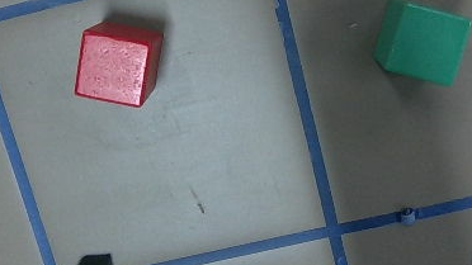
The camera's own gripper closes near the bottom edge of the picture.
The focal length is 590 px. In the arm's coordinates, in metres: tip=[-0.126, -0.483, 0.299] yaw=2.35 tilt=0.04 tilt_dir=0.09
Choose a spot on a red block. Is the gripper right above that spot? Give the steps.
Red block: at (119, 56)
Going straight down, the gripper lands at: (271, 71)
Gap right in the picture ≈ -0.106 m
Gap up in the picture ≈ 0.021 m
Picture right, in the arm's axes = (cos(yaw), sin(yaw)) = (cos(2.35), sin(2.35)) = (-0.703, 0.711)
Picture up, in the arm's axes = (-sin(yaw), cos(yaw)) = (-0.711, -0.703)
Move = gap right · picture right + gap up · picture up = -0.106 · (-0.703, 0.711) + 0.021 · (-0.711, -0.703) = (0.060, -0.090) m
New position = tip + move = (-0.126, -0.483) + (0.060, -0.090) = (-0.066, -0.573) m
Distance to move = √(0.060² + (-0.090)²) = 0.108 m
Lined up (within 0.02 m)? 0.108 ≥ 0.02, so no
